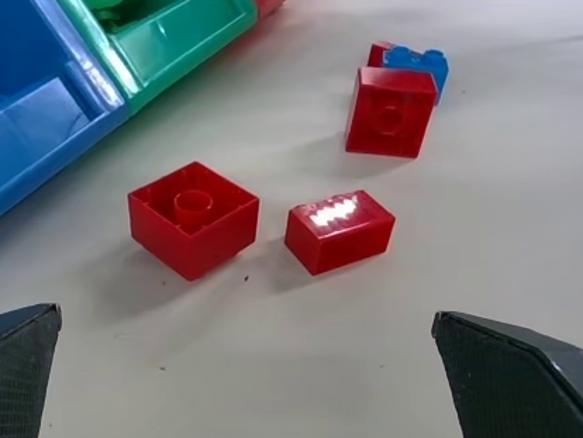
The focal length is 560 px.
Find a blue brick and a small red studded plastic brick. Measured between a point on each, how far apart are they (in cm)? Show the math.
Blue brick: at (399, 58), depth ≈ 27.0 cm
Small red studded plastic brick: at (192, 216), depth ≈ 18.6 cm
Offset across the image ≈ 13.3 cm
Depth offset = 27.0 - 18.6 = 8.4 cm
Straight-line distance = √(offset across the image² + depth offset²) = √(13.3² + 8.4²) = 15.7 cm
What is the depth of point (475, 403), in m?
0.09
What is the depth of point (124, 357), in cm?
17.0
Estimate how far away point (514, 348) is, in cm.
8.0
